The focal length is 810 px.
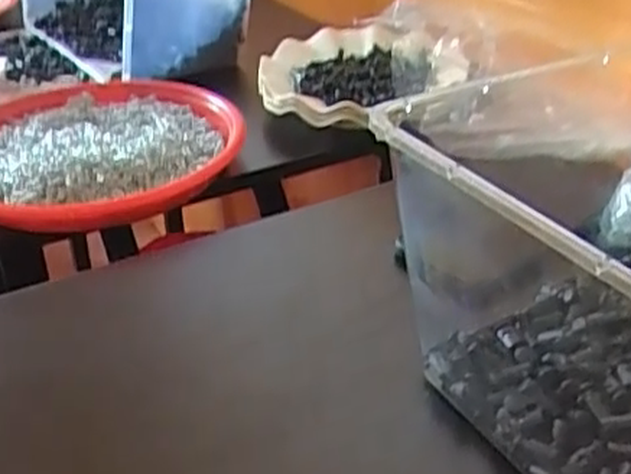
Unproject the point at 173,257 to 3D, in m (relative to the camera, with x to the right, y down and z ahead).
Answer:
(-0.097, 0.014, 0.555)

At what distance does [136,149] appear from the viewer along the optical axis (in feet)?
2.078

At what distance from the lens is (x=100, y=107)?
730 mm

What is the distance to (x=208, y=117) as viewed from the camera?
711 millimetres

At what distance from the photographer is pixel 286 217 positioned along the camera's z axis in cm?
58.1

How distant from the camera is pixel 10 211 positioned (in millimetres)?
564

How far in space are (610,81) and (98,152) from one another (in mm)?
384

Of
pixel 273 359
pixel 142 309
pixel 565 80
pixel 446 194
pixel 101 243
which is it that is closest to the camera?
pixel 446 194

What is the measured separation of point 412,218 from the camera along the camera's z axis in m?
0.372

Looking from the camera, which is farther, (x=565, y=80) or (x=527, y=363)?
(x=565, y=80)

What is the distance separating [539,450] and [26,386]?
0.913 feet

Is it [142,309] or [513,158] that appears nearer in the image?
[142,309]

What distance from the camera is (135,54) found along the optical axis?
33.00 inches

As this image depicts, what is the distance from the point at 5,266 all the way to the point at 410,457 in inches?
13.84

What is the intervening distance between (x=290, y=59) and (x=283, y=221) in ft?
0.880

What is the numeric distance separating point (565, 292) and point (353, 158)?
0.289 metres

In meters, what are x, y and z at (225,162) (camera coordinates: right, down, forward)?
(-0.069, -0.057, 0.624)

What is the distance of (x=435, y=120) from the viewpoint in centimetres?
61.3

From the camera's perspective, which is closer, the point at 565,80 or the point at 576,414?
the point at 576,414

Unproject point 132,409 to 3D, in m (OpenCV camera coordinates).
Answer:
(-0.097, 0.091, 0.427)

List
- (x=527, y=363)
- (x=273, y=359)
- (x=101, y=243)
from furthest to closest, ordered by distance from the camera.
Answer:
(x=101, y=243) > (x=273, y=359) > (x=527, y=363)

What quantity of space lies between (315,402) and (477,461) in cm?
8.6

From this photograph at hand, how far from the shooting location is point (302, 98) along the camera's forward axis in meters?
0.693
